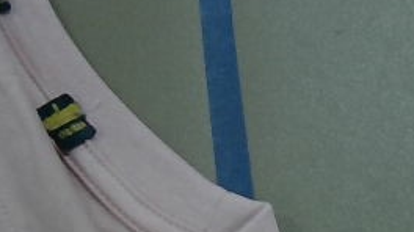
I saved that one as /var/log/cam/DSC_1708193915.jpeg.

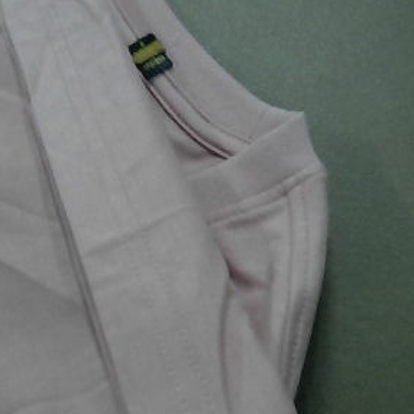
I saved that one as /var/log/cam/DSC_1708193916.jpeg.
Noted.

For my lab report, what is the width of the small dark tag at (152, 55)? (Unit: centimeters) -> It measures about 1.3 centimetres.
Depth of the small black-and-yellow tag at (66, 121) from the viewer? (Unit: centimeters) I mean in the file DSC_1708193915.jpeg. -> Somewhere near 21.3 centimetres.
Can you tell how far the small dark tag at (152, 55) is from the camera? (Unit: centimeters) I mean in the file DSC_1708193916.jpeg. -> It's 25.3 centimetres away.
